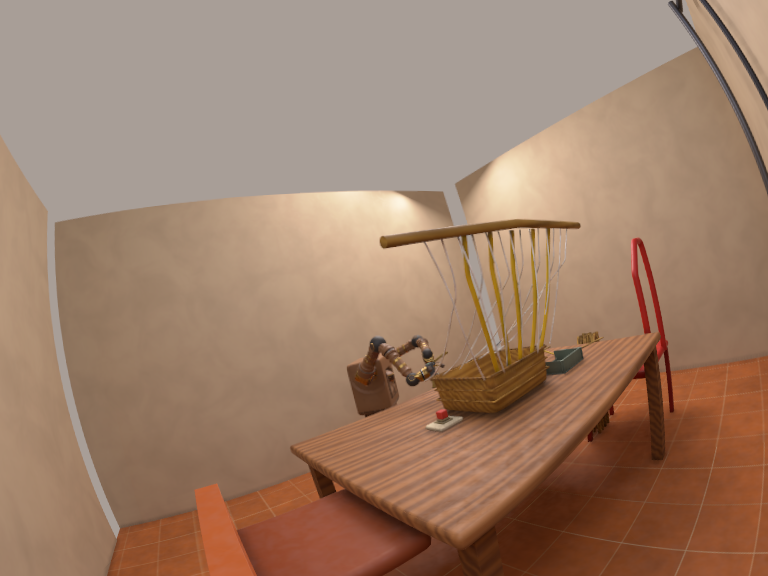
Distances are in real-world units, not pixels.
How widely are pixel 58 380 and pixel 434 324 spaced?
365.3 centimetres

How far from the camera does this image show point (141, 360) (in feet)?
7.588

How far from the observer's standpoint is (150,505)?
203.7cm

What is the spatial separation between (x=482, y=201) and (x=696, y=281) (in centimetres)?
254.2

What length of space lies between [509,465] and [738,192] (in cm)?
289.7

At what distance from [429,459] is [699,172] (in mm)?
3010

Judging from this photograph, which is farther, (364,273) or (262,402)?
(364,273)

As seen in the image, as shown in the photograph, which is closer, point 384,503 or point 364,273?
point 384,503

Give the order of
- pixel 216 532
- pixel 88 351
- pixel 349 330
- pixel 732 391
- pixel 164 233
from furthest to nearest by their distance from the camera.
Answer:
pixel 349 330
pixel 164 233
pixel 88 351
pixel 732 391
pixel 216 532

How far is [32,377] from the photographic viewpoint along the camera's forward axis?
128.0 cm

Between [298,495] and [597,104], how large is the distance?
427.1cm

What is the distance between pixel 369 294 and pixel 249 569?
3.150m

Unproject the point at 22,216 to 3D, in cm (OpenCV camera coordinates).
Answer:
(-230.0, -45.5, 137.3)

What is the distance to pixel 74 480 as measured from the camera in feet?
4.603

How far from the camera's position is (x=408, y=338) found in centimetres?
371.4

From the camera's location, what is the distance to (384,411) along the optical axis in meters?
1.742

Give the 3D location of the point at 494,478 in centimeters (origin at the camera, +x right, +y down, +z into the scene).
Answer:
(27.6, 47.5, 76.6)

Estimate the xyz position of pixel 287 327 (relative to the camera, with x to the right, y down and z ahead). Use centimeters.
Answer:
(-85.6, 35.1, 305.0)

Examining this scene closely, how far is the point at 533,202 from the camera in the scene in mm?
3438

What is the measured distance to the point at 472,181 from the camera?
4063 mm

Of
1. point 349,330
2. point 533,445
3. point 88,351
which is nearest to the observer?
point 533,445

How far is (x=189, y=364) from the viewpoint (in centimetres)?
252.4
